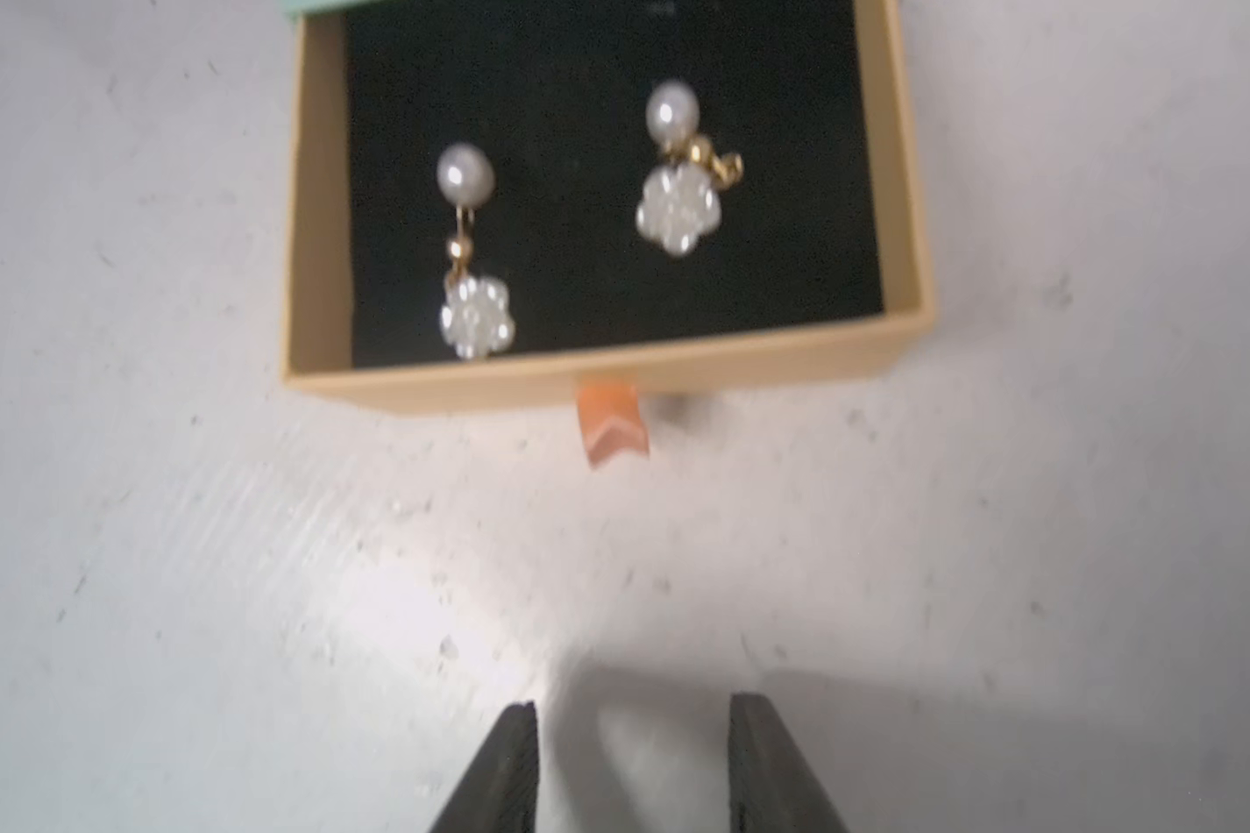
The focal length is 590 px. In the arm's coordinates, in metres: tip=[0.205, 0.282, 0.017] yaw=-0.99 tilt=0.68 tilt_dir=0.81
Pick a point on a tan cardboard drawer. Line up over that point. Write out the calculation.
Tan cardboard drawer: at (906, 161)
Spot straight below the gripper: (601, 707)
Offset right in the picture ~ 0.045 m
Offset up in the picture ~ 0.074 m
Picture right, in the arm's axes = (cos(yaw), sin(yaw)) = (cos(-0.99), sin(-0.99)) = (0.549, -0.836)
Picture up, in the arm's axes = (-sin(yaw), cos(yaw)) = (0.836, 0.549)
Move = offset right * picture right + offset up * picture up = 0.045 * (0.549, -0.836) + 0.074 * (0.836, 0.549) = (0.087, 0.003) m
Goal = tip + move = (0.205, 0.282) + (0.087, 0.003) = (0.292, 0.285) m
Length of the move = sqrt(0.087**2 + 0.003**2) = 0.087 m
Lined up already (within 0.02 m)? 0.087 >= 0.02, so no
